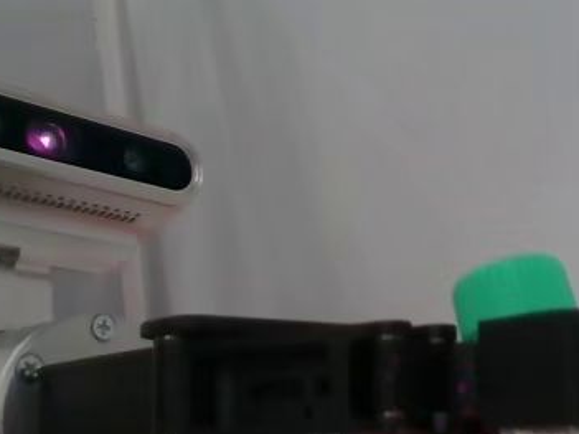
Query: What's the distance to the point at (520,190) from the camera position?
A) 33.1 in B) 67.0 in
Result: A)
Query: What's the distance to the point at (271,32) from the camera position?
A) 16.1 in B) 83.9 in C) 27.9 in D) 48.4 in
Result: D)
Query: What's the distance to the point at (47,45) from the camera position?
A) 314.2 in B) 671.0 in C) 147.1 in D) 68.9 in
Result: D)
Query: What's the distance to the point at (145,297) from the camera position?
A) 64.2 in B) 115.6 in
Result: A)
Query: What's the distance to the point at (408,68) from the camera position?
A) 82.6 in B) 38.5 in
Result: B)
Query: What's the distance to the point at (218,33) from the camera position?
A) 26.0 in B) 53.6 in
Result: B)
